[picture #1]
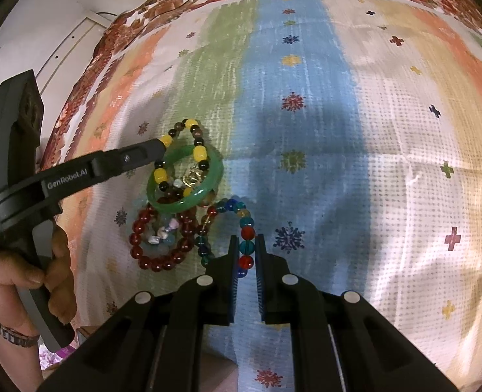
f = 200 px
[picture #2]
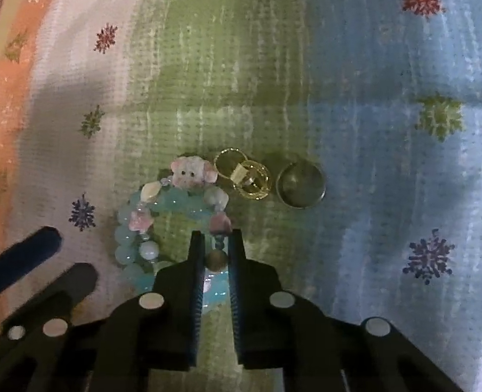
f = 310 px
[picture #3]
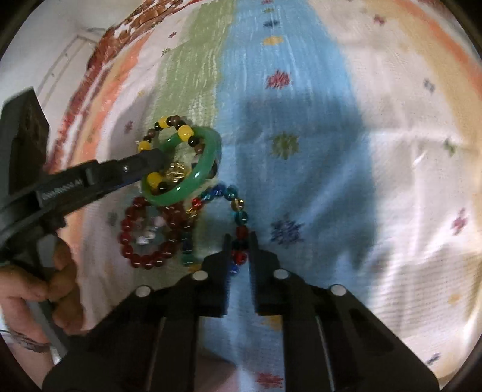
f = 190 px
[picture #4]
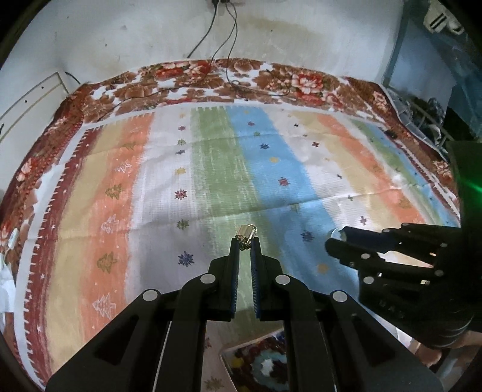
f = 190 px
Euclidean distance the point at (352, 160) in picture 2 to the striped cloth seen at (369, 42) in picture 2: 2 inches
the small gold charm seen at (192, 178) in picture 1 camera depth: 7 inches
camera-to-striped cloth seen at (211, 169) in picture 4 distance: 14 inches
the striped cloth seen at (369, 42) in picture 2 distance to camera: 5 inches
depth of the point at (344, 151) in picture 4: 18 inches
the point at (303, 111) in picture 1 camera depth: 6 inches
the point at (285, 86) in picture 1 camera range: 7 inches
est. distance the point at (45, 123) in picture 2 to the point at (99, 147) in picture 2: 3 inches
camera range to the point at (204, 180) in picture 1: 6 inches
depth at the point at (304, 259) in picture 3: 4 inches
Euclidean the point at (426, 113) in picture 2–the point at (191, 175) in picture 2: 4 inches
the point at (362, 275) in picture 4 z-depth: 4 inches
